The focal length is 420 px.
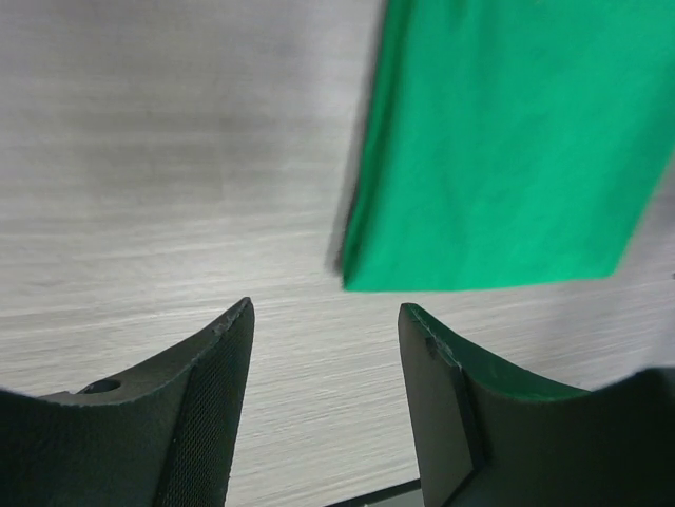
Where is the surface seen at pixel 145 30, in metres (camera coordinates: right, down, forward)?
(-0.066, -0.077, 0.140)

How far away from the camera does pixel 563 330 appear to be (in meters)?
0.337

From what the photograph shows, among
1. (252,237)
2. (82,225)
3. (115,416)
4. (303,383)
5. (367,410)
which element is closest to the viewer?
(115,416)

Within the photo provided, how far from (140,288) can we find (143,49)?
10.2 cm

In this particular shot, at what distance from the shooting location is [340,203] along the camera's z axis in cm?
20.3

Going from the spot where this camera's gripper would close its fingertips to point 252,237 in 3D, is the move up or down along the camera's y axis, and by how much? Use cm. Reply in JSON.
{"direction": "up", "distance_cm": 2.7}

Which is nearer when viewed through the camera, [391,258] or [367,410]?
[391,258]

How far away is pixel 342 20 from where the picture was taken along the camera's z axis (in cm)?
16.0

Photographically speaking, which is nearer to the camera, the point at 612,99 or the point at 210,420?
the point at 210,420

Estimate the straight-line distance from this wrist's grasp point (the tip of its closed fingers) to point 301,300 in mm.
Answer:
79

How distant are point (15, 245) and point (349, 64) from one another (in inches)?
5.99

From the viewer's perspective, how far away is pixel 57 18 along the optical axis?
131 millimetres

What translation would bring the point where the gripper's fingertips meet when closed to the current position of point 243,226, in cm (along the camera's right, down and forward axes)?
(-4.1, -3.2, 4.2)

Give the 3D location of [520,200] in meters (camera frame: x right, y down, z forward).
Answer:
(0.098, -0.030, 0.221)

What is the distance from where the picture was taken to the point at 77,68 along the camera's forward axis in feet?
0.457

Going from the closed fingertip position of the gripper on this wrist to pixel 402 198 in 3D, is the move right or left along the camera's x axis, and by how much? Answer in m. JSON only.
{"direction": "right", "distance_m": 0.033}

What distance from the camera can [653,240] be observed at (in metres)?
0.315

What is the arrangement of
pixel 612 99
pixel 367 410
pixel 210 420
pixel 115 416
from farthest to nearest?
pixel 367 410
pixel 612 99
pixel 210 420
pixel 115 416

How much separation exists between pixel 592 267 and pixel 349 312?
17.2 centimetres

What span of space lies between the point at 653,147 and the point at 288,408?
0.276 metres

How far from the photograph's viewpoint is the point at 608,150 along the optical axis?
9.18 inches

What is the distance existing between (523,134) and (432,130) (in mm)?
55

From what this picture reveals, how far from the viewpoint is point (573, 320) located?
1.097ft

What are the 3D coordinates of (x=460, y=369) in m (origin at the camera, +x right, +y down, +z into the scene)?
(0.025, 0.023, 0.083)

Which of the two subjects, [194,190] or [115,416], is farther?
[194,190]

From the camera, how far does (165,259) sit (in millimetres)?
186

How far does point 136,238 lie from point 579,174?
0.766 feet
